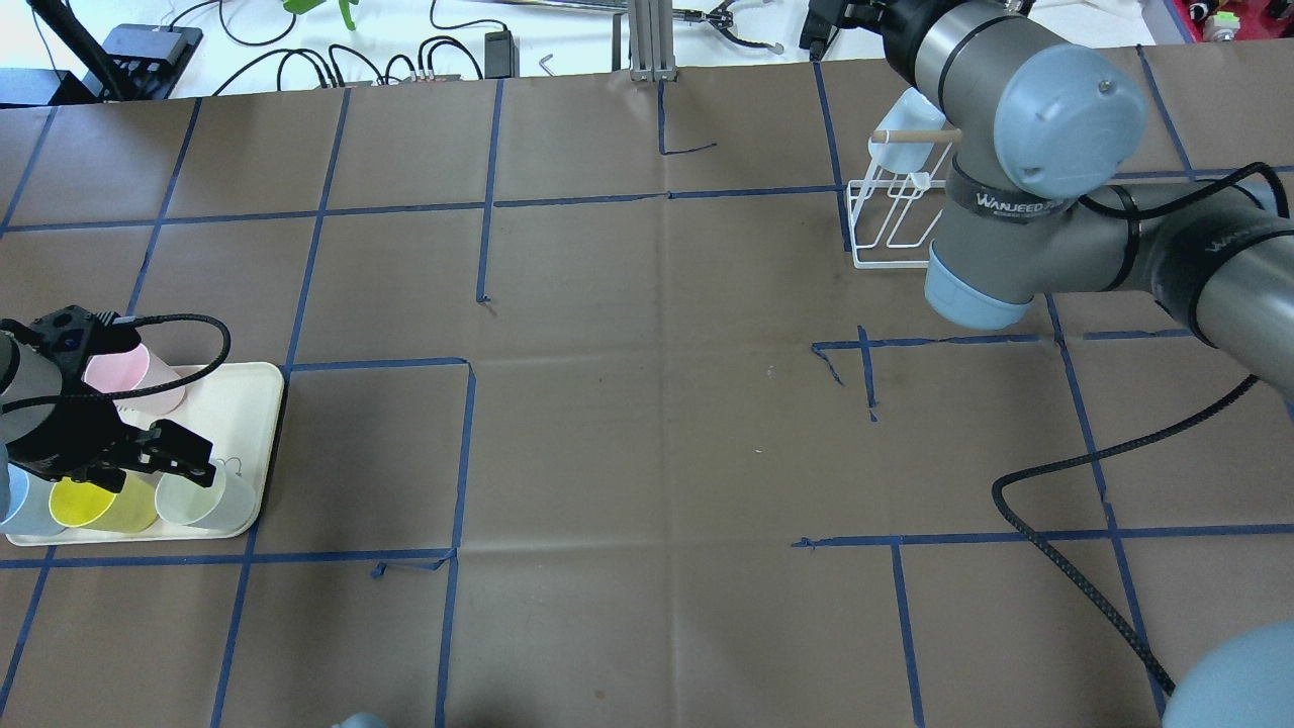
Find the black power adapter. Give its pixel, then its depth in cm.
(501, 56), 120.2 cm
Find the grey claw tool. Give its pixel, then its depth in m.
(721, 17), 1.214 m
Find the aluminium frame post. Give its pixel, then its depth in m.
(651, 22), 0.975 m
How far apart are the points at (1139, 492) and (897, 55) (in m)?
0.58
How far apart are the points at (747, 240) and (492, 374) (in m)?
0.38
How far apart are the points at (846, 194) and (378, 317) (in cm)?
64.6
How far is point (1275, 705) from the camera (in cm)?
19.0
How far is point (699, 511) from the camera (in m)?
0.80
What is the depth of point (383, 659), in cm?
75.3
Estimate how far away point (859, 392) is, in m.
0.85
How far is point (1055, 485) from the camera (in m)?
0.79
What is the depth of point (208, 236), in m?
1.00
